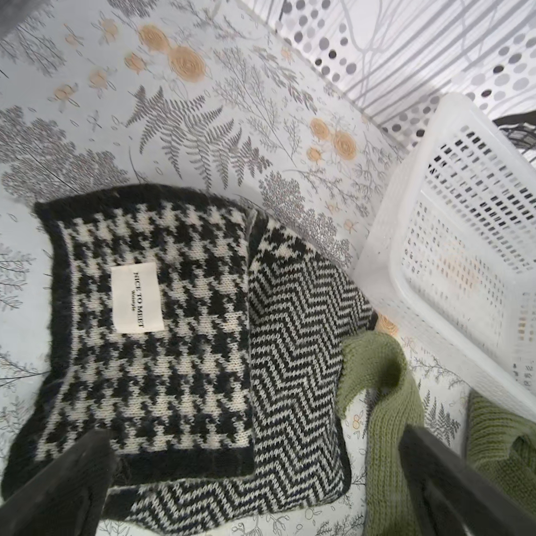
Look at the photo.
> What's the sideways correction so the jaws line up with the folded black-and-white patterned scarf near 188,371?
left by 4.6 cm
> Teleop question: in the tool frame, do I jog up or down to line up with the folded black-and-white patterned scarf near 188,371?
down
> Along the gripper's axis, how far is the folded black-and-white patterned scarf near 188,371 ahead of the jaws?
approximately 10.2 cm
